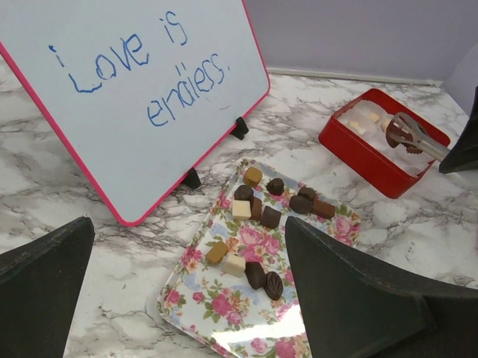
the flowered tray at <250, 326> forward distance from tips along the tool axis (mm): 37
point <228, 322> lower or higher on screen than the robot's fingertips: lower
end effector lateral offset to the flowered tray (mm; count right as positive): 65
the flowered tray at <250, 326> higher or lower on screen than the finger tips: lower
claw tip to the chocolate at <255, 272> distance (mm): 293
